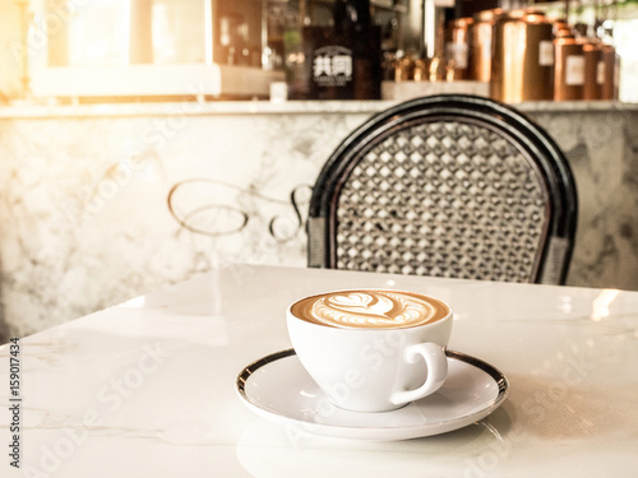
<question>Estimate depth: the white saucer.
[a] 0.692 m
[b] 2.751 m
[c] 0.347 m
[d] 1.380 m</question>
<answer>a</answer>
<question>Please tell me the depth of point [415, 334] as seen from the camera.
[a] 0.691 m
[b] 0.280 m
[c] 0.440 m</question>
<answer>a</answer>
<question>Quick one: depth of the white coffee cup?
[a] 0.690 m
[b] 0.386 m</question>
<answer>a</answer>
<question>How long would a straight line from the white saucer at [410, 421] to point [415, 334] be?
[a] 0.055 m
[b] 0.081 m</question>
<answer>a</answer>
